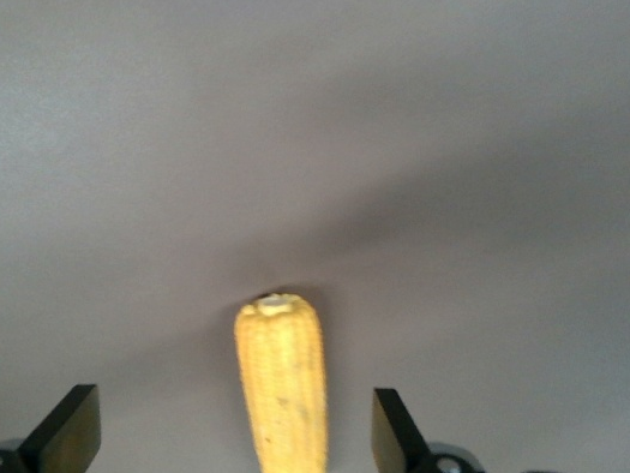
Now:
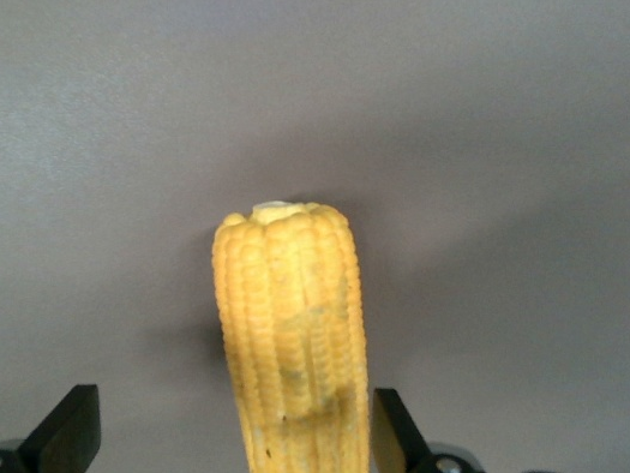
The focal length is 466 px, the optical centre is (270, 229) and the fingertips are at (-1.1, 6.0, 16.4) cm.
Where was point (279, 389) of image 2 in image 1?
[275, 407]
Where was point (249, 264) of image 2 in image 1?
[258, 342]
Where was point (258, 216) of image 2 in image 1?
[262, 310]
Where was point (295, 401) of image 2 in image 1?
[284, 413]
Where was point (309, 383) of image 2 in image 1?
[292, 405]
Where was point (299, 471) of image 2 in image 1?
[285, 450]
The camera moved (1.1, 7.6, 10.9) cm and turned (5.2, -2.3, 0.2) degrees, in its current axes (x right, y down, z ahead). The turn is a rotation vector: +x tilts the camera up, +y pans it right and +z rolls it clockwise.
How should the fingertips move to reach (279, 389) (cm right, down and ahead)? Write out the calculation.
Same point in image 1: (275, 407)
Lens distortion: small
Without the rotation = (275, 407) rotated by (-5.2, 2.3, -0.2) degrees = (295, 458)
Disparity in y = 458 - 389 = 69 px
Pixels from centre = 458 - 229 = 229 px
Depth = (focal length × move down - pixels from centre × move ahead) / disparity = (466 × 7.6 - 229 × 10.9) / 69 = (3541.6 - 2496.1) / 69 = 1045.5 / 69 = 15.2 cm
Right of the camera = (x - centre x) × depth / focal length = (279 - 270) × 15.2 / 466 = 0.3 cm
Down from the camera = (y - centre y) × depth / focal length = (389 - 229) × 15.2 / 466 = 5.2 cm
Offset = (right, down, depth) - fingertips = (0.3, 5.2, 15.2) - (-1.1, 6.0, 16.4) = (1.4, -0.8, -1.2) cm
If I closed now, would that point be between the fingertips? yes
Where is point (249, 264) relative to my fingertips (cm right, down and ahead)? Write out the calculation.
Same point in image 1: (258, 342)
Lens distortion: small
Without the rotation = (258, 342) rotated by (-5.2, 2.3, -0.2) degrees = (277, 388)
Disparity in y = 388 - 264 = 124 px
Pixels from centre = 388 - 229 = 159 px
Depth = (focal length × move down - pixels from centre × move ahead) / disparity = (466 × 7.6 - 159 × 10.9) / 124 = (3541.6 - 1733.1) / 124 = 1808.5 / 124 = 14.6 cm
Right of the camera = (x - centre x) × depth / focal length = (249 - 270) × 14.6 / 466 = -0.7 cm
Down from the camera = (y - centre y) × depth / focal length = (264 - 229) × 14.6 / 466 = 1.1 cm
Offset = (right, down, depth) - fingertips = (-0.7, 1.1, 14.6) - (-1.1, 6.0, 16.4) = (0.4, -4.9, -1.8) cm
If I closed now, would that point be between the fingertips? no
